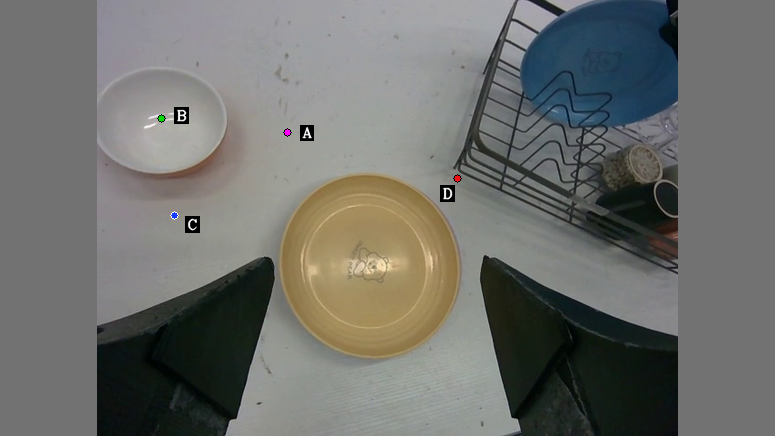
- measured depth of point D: 47.1 cm.
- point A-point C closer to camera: Point C.
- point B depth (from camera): 36.7 cm.
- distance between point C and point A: 15.4 cm.
